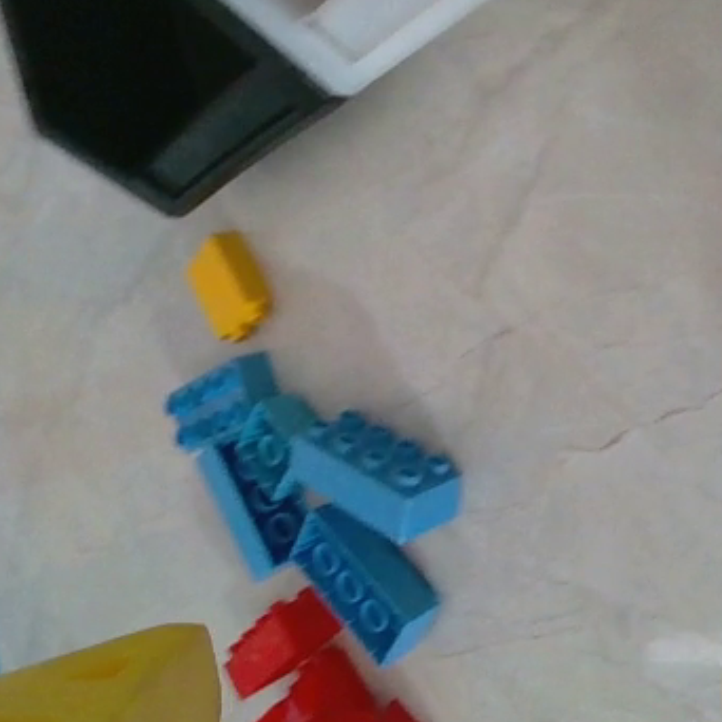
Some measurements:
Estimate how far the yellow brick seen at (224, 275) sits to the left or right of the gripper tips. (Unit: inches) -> 4 inches to the left
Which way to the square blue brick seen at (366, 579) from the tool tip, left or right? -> Left
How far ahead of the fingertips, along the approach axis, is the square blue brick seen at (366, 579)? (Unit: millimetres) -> About 195 millimetres
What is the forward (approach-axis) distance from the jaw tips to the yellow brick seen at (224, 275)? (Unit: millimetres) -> About 277 millimetres
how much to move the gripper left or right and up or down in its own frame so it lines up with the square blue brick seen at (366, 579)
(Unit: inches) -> 2 inches to the left, then 6 inches down
